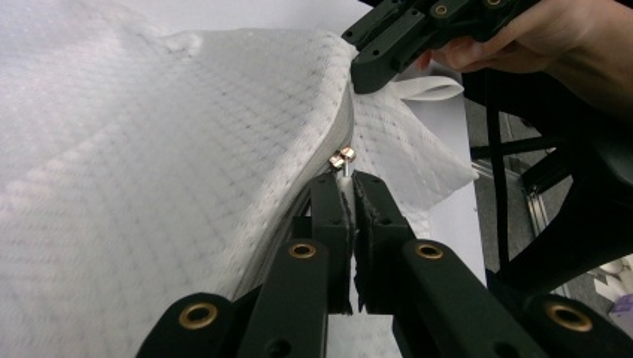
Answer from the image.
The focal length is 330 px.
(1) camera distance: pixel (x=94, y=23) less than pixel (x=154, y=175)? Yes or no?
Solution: No.
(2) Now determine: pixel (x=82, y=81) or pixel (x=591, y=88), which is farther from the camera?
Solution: Pixel (x=591, y=88).
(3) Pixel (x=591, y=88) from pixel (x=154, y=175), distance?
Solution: 312 millimeters.
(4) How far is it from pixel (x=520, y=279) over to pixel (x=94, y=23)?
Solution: 471 millimeters.
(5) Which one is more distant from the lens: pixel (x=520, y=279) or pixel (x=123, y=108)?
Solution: Pixel (x=520, y=279).
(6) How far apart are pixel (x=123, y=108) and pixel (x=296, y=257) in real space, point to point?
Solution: 143 millimeters.
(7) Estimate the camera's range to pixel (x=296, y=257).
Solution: 66 millimeters.
